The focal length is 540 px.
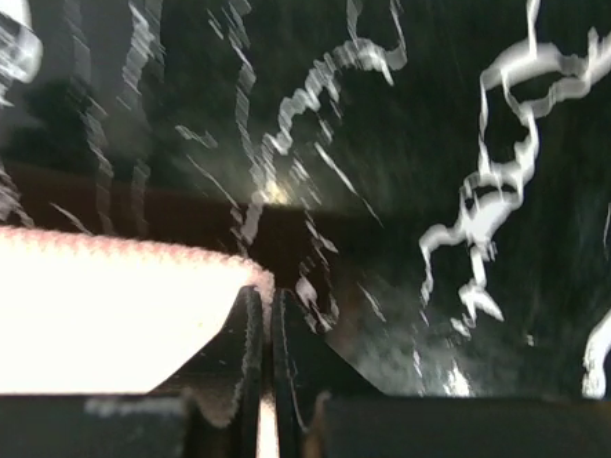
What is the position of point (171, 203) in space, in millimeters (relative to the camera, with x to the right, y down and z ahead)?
(-51, -10, 202)

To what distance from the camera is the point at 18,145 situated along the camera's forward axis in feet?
0.723

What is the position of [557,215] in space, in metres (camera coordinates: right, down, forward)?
(0.074, -0.004, 0.162)

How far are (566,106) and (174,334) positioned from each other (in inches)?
5.28

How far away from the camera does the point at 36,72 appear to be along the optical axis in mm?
210

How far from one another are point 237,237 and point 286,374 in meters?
0.113

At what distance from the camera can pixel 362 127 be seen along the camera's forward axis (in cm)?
17.4

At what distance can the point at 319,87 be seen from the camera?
176mm

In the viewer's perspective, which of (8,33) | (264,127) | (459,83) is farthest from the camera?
(8,33)

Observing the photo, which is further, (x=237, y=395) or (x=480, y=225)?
(x=480, y=225)

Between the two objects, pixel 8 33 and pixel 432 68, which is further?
pixel 8 33

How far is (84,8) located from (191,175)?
2.96 inches

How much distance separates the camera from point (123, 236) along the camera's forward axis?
0.213m

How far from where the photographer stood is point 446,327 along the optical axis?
0.179 meters

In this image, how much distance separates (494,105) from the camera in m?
0.161

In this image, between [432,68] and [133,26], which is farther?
[133,26]

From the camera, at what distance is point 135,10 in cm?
19.1

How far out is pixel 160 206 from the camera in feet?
0.669

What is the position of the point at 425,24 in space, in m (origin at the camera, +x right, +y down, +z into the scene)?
(0.036, -0.061, 0.162)

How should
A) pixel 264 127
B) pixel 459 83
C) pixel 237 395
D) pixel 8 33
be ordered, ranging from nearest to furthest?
pixel 237 395, pixel 459 83, pixel 264 127, pixel 8 33

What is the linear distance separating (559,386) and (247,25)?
0.153 meters

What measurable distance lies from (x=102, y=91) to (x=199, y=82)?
0.042 meters

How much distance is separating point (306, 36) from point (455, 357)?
115 mm
